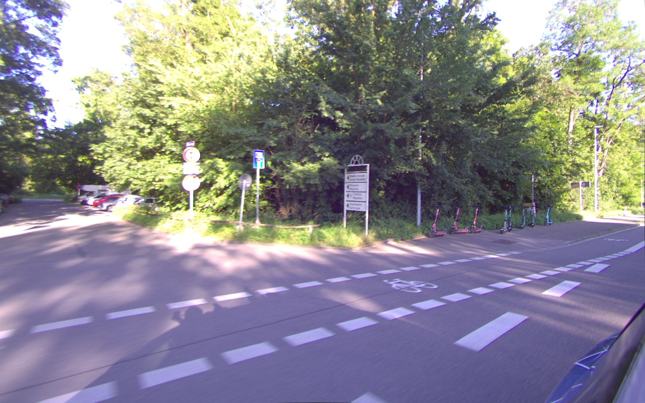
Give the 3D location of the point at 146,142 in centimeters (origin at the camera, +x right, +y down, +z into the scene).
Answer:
(-887, -276, 1720)

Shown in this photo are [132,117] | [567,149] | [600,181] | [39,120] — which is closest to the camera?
[132,117]

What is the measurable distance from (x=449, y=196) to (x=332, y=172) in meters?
8.09

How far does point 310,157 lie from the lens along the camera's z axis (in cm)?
1251

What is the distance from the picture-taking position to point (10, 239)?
38.5 ft

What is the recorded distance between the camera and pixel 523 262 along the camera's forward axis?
8108 millimetres

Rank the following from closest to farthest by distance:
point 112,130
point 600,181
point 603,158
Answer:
point 112,130, point 600,181, point 603,158

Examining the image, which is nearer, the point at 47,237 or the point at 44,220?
the point at 47,237

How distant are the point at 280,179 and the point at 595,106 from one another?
41.6m

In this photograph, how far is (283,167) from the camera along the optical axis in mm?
13418

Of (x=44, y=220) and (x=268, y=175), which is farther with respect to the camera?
(x=44, y=220)

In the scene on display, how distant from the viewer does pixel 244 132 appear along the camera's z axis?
13.2m

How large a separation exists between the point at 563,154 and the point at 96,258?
2625 cm

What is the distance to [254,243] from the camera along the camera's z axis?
10777mm

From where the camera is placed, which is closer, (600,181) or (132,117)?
(132,117)

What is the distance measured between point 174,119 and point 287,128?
5.65 meters

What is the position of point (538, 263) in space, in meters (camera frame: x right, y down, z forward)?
(5.25, 1.51, 7.94)

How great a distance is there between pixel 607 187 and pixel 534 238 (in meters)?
31.8

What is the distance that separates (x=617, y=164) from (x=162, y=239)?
55.9 m

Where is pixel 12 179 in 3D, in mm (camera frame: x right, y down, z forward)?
(-47848, -2670, 52235)

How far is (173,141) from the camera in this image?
58.4 feet

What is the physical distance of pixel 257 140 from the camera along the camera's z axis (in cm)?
1445

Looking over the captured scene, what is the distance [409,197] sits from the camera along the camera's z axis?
46.6 ft
